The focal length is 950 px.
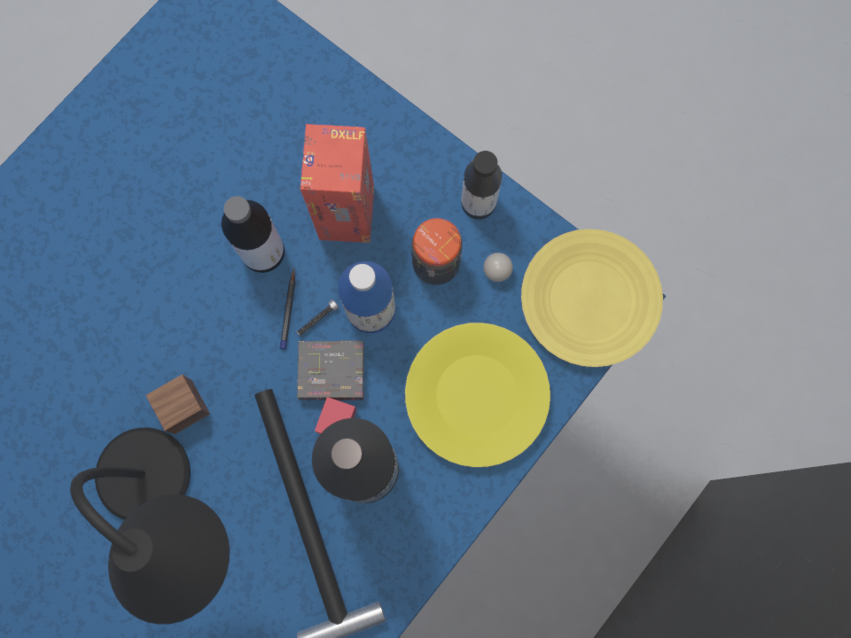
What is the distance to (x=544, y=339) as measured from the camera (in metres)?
1.275

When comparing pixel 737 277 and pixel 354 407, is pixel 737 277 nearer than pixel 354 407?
No

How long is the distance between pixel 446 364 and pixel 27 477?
57.2 cm

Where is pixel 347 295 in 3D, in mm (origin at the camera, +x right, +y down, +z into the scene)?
(-95, -29, 1161)

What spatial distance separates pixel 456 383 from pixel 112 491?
470 millimetres

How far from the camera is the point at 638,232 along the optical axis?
217.6 cm

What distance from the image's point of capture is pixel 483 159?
46.51 inches

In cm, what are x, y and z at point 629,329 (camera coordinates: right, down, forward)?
(27.6, 1.4, 128.8)

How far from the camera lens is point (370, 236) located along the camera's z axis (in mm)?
1312

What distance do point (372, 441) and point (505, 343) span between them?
332 millimetres

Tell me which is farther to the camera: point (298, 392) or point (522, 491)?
point (522, 491)

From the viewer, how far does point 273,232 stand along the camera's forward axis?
48.09 inches

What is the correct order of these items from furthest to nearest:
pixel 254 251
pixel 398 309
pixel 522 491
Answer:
pixel 522 491
pixel 398 309
pixel 254 251

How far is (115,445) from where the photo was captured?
49.09 inches

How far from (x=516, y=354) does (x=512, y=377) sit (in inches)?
1.24

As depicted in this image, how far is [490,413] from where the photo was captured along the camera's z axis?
1.269 meters

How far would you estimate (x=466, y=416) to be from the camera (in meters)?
1.268
